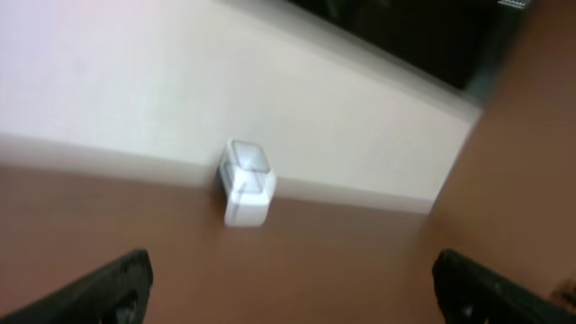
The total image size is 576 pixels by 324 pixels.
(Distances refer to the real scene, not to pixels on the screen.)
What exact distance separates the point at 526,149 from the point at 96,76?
3.608 feet

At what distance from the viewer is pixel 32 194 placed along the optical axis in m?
0.424

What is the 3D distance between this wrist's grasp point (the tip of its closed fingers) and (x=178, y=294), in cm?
32.0

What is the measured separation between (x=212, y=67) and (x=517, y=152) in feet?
2.982

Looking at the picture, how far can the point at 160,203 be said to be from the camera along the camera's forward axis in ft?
1.719

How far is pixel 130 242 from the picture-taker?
407 millimetres

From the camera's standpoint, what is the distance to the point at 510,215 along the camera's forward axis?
867mm

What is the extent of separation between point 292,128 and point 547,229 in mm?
745

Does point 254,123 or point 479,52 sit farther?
point 479,52

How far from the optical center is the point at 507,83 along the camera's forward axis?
0.927m

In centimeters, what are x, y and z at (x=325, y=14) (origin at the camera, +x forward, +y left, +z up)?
(62.9, -7.6, 31.9)

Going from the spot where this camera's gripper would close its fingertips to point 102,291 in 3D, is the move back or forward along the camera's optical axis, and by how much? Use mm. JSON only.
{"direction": "back", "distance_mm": 24}

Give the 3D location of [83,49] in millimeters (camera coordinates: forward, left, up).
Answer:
(474, 339, 186)

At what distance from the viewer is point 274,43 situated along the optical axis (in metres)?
0.605

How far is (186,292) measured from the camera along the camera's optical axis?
1.191 feet

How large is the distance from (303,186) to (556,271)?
0.691 m

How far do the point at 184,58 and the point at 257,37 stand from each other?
14.9 centimetres

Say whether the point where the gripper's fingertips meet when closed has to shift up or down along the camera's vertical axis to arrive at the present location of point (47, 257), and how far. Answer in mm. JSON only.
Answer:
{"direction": "down", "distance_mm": 77}

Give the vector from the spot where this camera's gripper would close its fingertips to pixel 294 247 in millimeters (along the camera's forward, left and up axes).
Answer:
(455, -10, -126)

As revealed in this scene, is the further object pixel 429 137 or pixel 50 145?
pixel 429 137

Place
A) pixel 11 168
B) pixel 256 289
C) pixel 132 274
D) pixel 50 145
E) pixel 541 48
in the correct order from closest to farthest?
pixel 132 274, pixel 256 289, pixel 11 168, pixel 50 145, pixel 541 48

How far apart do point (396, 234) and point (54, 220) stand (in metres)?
0.739

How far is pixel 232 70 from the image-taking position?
0.590 metres

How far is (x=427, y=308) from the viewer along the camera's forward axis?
517mm

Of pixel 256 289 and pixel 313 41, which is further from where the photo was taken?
pixel 313 41

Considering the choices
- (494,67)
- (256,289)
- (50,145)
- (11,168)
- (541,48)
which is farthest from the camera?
(494,67)

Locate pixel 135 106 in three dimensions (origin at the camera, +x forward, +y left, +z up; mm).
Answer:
(540, 287, 104)
